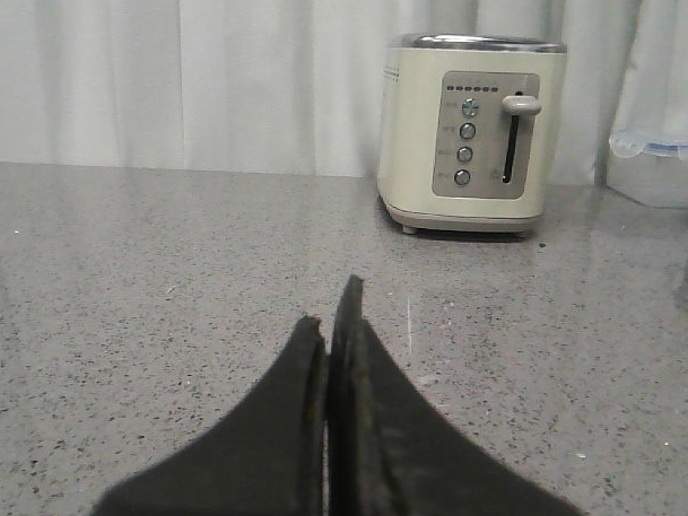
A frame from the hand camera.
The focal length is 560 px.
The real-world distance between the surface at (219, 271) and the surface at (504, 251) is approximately 250 mm.
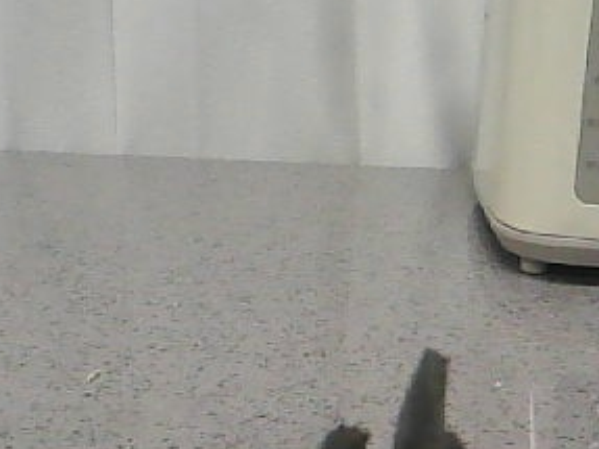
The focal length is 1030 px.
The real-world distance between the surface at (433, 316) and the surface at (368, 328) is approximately 34 mm.
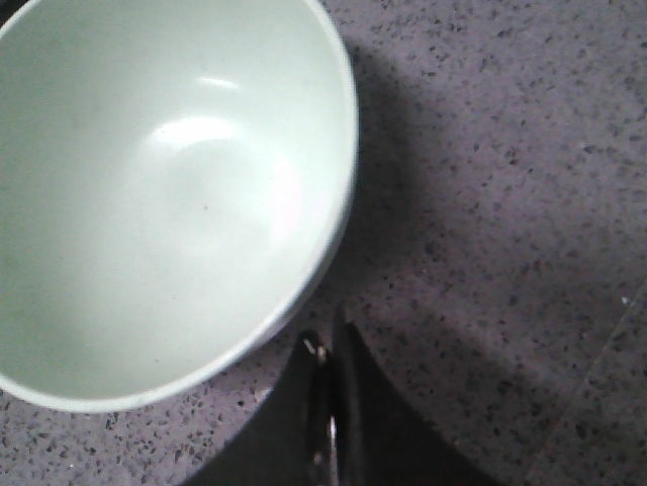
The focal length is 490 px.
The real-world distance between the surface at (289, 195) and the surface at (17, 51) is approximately 97 mm.
